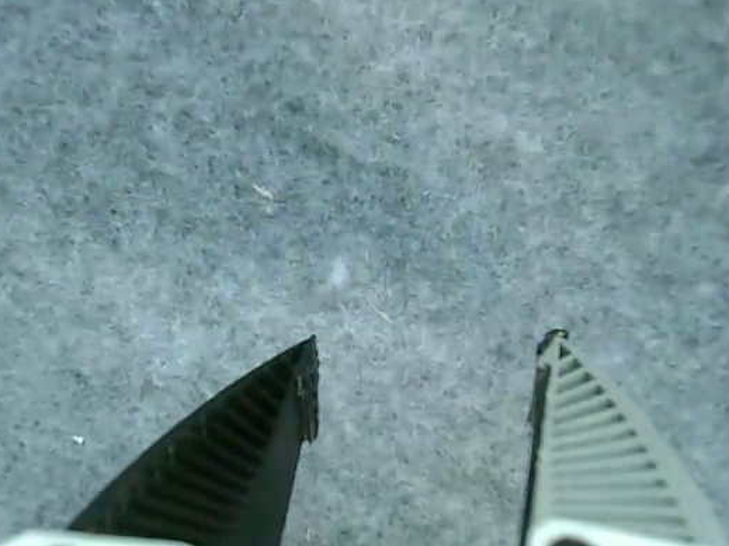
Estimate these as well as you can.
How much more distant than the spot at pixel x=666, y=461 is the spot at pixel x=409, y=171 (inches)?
2 inches
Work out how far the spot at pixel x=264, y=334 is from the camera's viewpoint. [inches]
6 inches
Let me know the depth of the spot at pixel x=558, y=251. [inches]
5 inches
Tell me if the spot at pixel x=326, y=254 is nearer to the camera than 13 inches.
yep
